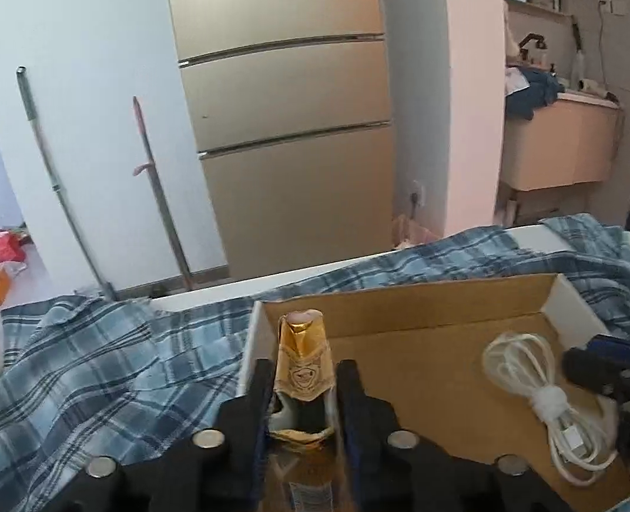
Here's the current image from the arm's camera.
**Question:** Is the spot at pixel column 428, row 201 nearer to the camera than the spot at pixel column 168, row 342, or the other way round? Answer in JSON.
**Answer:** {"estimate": "spot at pixel column 168, row 342"}

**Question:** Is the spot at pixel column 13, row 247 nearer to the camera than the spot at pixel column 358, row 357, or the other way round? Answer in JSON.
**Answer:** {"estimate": "spot at pixel column 358, row 357"}

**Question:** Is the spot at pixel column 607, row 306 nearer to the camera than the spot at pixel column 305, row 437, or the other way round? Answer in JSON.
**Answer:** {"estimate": "spot at pixel column 305, row 437"}

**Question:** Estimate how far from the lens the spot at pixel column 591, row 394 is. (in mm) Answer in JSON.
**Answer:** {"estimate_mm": 183}

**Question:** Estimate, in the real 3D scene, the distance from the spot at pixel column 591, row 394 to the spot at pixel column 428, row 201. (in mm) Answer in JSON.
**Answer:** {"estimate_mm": 1206}

